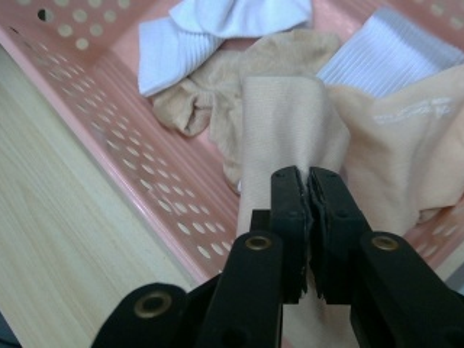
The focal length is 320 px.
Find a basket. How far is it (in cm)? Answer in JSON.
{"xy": [68, 39], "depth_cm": 22.6}
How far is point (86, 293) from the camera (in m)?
0.222
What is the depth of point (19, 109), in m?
0.260
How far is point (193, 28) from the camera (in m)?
0.222
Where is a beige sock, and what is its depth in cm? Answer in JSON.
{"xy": [421, 129], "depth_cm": 15.7}
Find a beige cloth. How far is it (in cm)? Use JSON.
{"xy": [295, 132], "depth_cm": 12.7}
